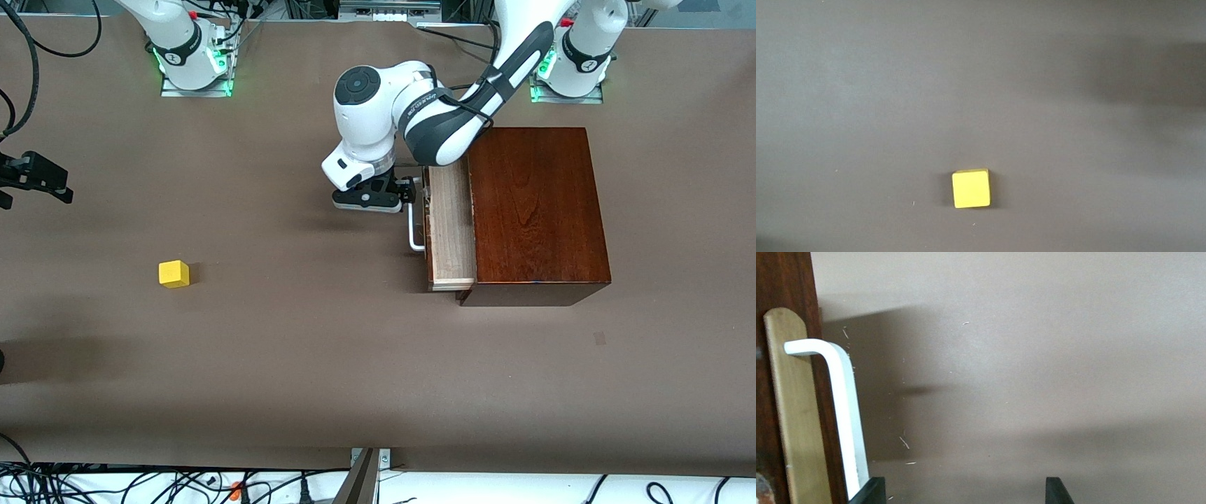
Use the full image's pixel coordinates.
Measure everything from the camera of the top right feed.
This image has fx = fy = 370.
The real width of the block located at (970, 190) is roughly 5.5 cm.
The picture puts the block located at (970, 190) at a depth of 51.9 cm.
